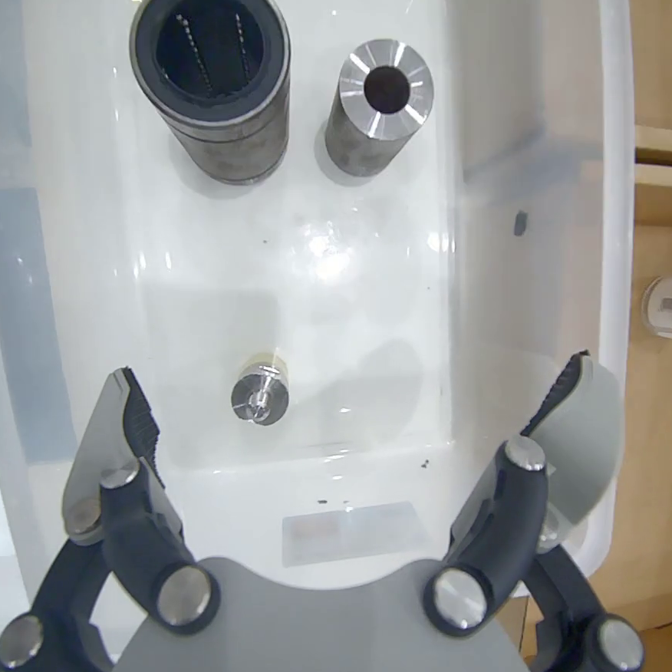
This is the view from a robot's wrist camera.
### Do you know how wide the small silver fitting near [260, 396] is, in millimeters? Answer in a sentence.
Edge to edge, the small silver fitting near [260, 396] spans 23 mm.

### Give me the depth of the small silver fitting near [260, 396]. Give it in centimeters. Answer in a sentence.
The small silver fitting near [260, 396] is at a depth of 15.2 cm.

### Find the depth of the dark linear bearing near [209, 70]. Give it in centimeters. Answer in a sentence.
Relative to the camera, the dark linear bearing near [209, 70] sits at a depth of 15.3 cm.

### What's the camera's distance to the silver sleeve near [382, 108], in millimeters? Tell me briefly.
The silver sleeve near [382, 108] sits 152 mm from the camera.

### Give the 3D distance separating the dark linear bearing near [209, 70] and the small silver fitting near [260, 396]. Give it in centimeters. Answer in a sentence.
The direct distance between the dark linear bearing near [209, 70] and the small silver fitting near [260, 396] works out to 14.1 cm.

